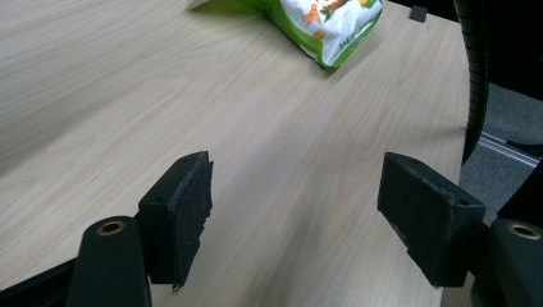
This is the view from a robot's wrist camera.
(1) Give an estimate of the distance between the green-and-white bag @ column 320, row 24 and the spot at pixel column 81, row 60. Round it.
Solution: Best guess: 0.22 metres.
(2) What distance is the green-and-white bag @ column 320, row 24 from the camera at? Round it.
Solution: That's 0.25 metres.
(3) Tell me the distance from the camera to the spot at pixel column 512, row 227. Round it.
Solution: It's roughly 0.07 metres from the lens.
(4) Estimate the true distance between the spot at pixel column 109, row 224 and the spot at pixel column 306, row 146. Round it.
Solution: Estimated: 0.16 metres.
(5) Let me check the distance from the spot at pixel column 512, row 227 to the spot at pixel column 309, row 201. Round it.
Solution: Roughly 0.12 metres in a straight line.
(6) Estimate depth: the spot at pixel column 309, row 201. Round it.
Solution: The camera is 0.18 metres from the spot at pixel column 309, row 201.
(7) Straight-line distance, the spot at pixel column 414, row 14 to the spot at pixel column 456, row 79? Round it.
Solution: The distance is about 0.14 metres.
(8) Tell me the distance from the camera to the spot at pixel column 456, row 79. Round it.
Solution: Somewhere near 0.29 metres.
